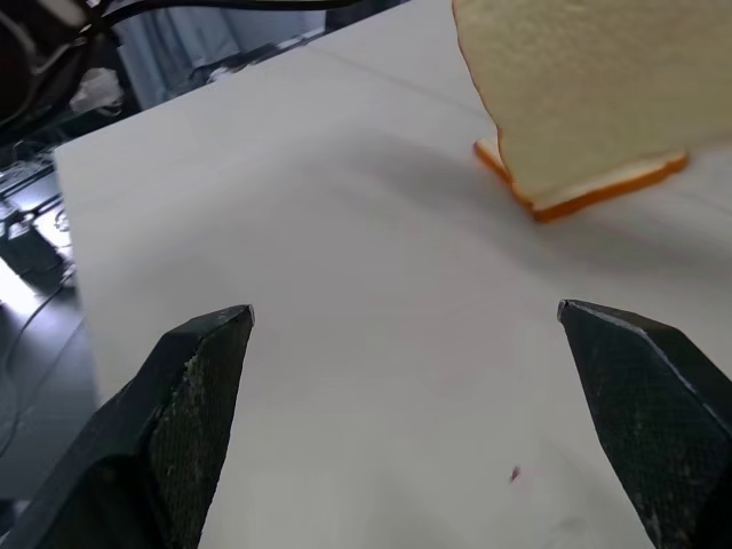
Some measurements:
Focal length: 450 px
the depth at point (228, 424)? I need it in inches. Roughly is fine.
Roughly 3 in.

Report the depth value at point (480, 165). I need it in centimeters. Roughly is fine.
37 cm or so.

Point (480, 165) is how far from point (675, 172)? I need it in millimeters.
Straight line: 137 mm.

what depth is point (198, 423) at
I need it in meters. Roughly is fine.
The depth is 0.07 m.

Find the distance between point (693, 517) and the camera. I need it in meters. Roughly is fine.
0.06 m or so.

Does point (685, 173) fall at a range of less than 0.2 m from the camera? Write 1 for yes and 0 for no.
0

